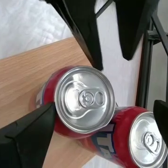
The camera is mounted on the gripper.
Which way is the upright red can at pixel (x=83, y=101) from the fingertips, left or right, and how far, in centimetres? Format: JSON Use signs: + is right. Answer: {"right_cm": -1.6}
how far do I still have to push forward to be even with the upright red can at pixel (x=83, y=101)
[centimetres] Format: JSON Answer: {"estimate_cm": 1.7}
